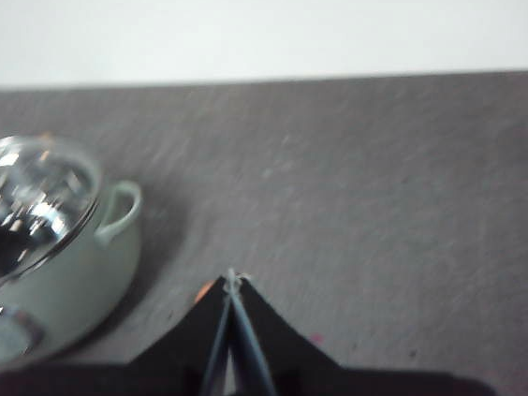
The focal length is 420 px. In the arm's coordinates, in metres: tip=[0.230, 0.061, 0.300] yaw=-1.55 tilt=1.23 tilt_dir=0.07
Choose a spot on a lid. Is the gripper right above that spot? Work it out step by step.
Lid: at (8, 200)
Going straight down, the gripper lands: below the image
Offset right in the image ≈ -0.285 m
Offset up in the image ≈ 0.282 m
Image right, in the arm's axes = (cos(yaw), sin(yaw)) = (cos(-1.55), sin(-1.55)) = (0.021, -1.000)
Image up, in the arm's axes = (-sin(yaw), cos(yaw)) = (1.000, 0.021)
Move = offset right × image right + offset up × image up = -0.285 × (0.021, -1.000) + 0.282 × (1.000, 0.021) = (0.276, 0.291) m
Goal = tip + move = (0.230, 0.061) + (0.276, 0.291) = (0.506, 0.352) m
Distance to move = √(0.276² + 0.291²) = 0.401 m
Lined up (within 0.02 m)? 0.401 ≥ 0.02, so no
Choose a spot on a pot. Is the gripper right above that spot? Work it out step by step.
Pot: at (36, 242)
Going straight down, the gripper lands: below the image
Offset right in the image ≈ -0.273 m
Offset up in the image ≈ 0.268 m
Image right, in the arm's axes = (cos(yaw), sin(yaw)) = (cos(-1.55), sin(-1.55)) = (0.021, -1.000)
Image up, in the arm's axes = (-sin(yaw), cos(yaw)) = (1.000, 0.021)
Move = offset right × image right + offset up × image up = -0.273 × (0.021, -1.000) + 0.268 × (1.000, 0.021) = (0.262, 0.279) m
Goal = tip + move = (0.230, 0.061) + (0.262, 0.279) = (0.492, 0.340) m
Distance to move = √(0.262² + 0.279²) = 0.383 m
Lined up (within 0.02 m)? 0.383 ≥ 0.02, so no
